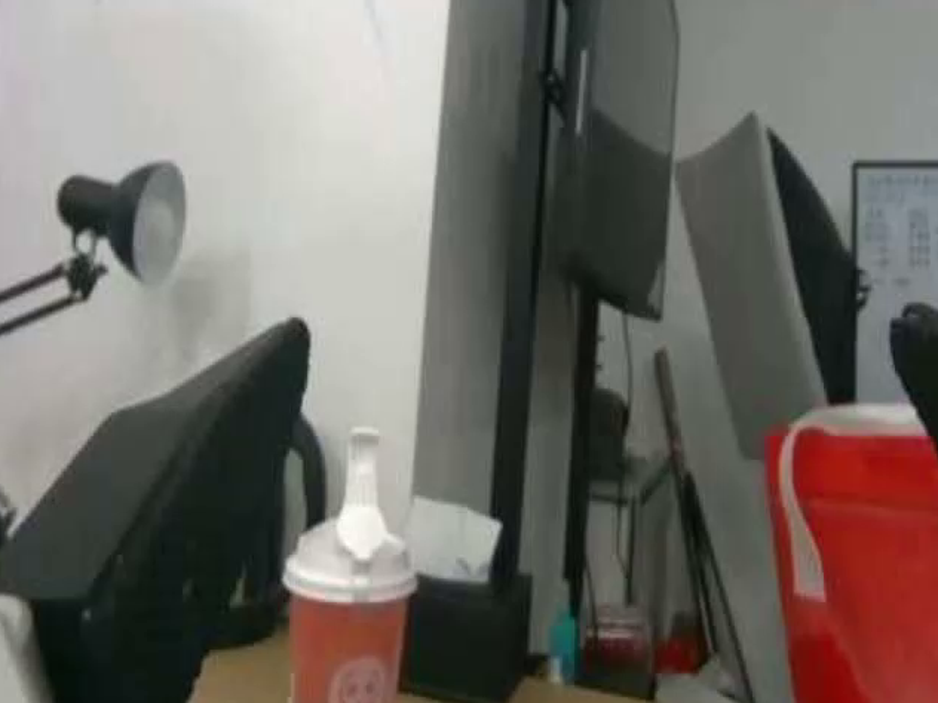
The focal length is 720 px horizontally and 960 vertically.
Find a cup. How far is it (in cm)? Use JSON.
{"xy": [346, 645], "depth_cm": 45.5}
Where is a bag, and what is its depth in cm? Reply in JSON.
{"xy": [895, 599], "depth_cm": 32.6}
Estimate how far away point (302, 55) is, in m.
1.086
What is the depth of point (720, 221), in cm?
193.4
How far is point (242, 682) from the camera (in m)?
0.807
